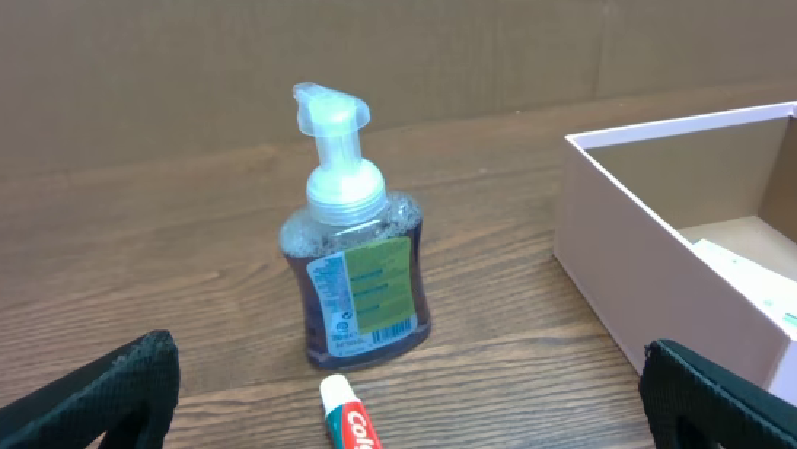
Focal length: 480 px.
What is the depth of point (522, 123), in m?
0.608
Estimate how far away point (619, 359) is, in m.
0.290
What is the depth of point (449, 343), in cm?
31.1
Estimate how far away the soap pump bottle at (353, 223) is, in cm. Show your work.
Real size: about 7.8 cm
Edges: (282, 230), (421, 218)
Apparent size = sqrt((421 - 282)^2 + (230 - 218)^2) = 140 px
Depth = focal length * real size / apparent size = 480 * 7.8 / 140 = 26.7 cm
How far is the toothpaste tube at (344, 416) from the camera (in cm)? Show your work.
Real size: about 1.9 cm
Edges: (329, 423), (363, 408)
Apparent size = sqrt((363 - 329)^2 + (423 - 408)^2) = 37 px
Depth = focal length * real size / apparent size = 480 * 1.9 / 37 = 24.6 cm
